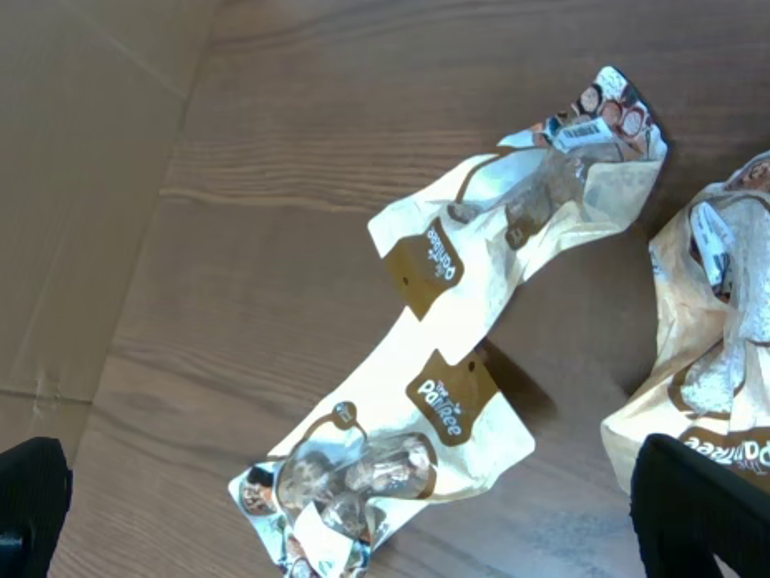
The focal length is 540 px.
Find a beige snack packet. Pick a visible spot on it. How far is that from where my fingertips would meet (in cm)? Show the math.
Where the fingertips would meet: pixel (317, 470), depth ≈ 9.5 cm
Beige snack packet: pixel (548, 195), depth ≈ 38.6 cm
Forward = object depth - fingertip depth = 38.6 - 9.5 = 29.1 cm
Right of the fingertips ≈ 16.3 cm
Down from the fingertips ≈ -9.5 cm
Straight-line distance = √(forward² + right² + down²) = √(29.1² + 16.3² + (-9.5)²) = 34.7 cm
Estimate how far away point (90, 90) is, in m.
0.575
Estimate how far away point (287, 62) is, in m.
0.610
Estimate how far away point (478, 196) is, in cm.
43.3
